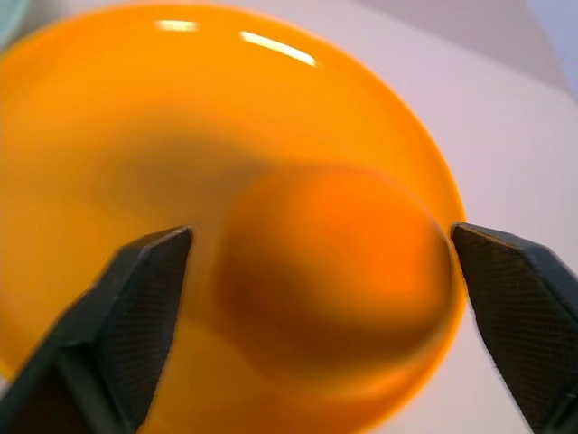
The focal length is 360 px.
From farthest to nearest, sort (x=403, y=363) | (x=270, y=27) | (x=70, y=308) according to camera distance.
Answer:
(x=270, y=27)
(x=403, y=363)
(x=70, y=308)

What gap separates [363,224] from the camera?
0.273ft

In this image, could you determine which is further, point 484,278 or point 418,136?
point 418,136

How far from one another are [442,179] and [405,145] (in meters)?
0.03

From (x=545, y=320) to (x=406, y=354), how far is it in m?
0.03

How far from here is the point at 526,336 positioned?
0.07 meters

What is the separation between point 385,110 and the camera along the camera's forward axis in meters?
0.20

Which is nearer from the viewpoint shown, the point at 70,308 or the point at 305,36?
the point at 70,308

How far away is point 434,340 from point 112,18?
0.589 ft

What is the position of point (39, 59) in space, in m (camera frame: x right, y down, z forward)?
(-0.096, -0.061, 0.138)

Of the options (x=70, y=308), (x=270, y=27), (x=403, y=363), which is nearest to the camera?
(x=70, y=308)

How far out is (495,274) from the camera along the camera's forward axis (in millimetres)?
80

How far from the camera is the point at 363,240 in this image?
3.27 inches

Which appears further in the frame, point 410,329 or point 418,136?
point 418,136

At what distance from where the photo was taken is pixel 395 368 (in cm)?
8.2

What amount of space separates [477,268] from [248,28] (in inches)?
6.58

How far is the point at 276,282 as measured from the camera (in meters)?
0.08

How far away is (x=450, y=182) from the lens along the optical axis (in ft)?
0.59

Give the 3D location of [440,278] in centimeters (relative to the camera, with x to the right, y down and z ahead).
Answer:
(3.8, 1.5, 8.7)

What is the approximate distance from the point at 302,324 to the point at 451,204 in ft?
0.42

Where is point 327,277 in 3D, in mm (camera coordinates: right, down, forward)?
(9, 13, 79)

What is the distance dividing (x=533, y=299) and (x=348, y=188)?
1.68 inches

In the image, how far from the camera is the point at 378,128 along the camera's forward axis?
0.641ft
